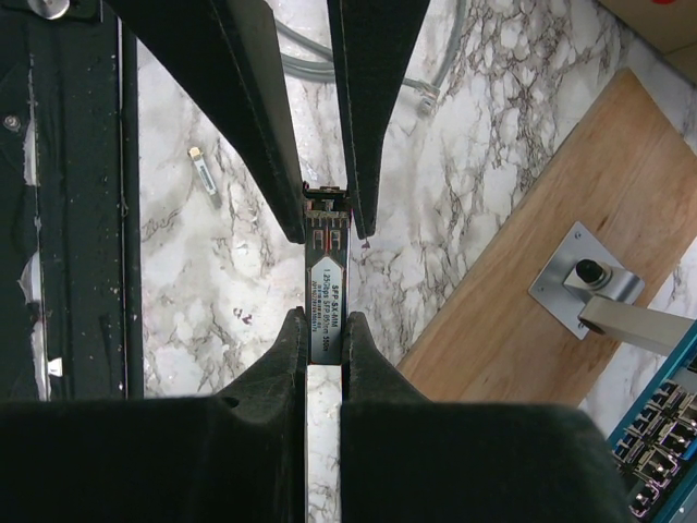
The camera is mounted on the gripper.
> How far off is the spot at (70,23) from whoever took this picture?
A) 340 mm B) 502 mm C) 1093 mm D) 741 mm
A) 340 mm
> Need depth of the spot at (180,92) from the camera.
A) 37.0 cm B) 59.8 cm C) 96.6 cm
A) 37.0 cm
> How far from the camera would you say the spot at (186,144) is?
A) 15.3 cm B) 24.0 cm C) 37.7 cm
C) 37.7 cm
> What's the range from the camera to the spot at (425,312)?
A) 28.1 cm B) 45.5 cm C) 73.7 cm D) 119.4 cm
B) 45.5 cm
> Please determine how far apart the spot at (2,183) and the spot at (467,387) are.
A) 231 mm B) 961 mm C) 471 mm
C) 471 mm
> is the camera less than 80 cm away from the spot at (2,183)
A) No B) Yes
B) Yes
